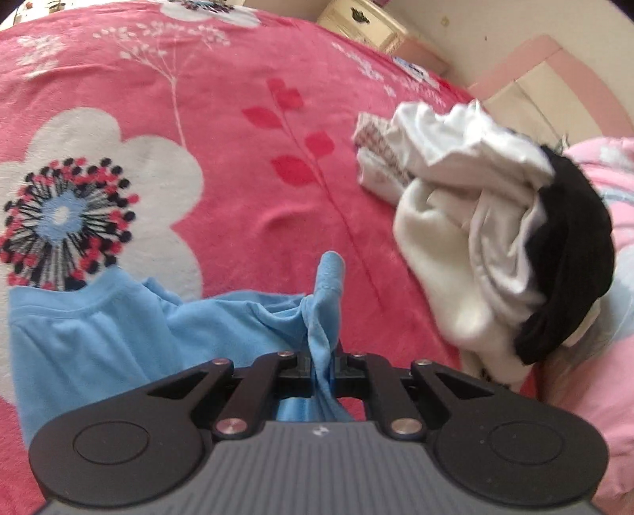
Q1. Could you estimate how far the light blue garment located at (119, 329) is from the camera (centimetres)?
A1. around 13.7cm

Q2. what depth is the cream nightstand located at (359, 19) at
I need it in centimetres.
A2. around 90.5cm

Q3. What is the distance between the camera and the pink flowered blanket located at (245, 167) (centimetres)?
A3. around 25.9cm

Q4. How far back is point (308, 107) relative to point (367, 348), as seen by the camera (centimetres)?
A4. around 10.9cm

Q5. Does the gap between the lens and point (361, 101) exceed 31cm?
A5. yes

